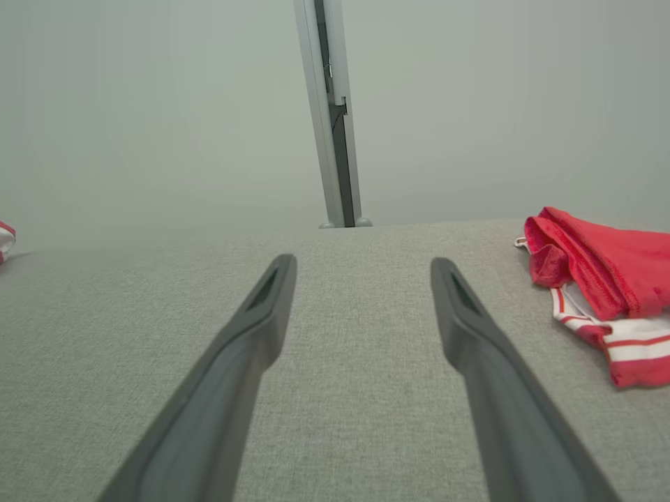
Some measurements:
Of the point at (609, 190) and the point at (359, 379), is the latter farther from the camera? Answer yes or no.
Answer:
no
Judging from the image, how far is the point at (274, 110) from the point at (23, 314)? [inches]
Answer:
approximately 20.5 inches
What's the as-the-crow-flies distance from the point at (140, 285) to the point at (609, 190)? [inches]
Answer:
approximately 32.9 inches
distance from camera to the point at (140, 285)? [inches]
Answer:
approximately 14.9 inches
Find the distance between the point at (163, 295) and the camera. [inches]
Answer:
approximately 13.8 inches
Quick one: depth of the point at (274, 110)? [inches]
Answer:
approximately 27.5 inches
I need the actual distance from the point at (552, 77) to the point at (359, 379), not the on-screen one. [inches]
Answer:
approximately 26.1 inches
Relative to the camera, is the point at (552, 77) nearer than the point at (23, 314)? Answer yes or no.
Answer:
no
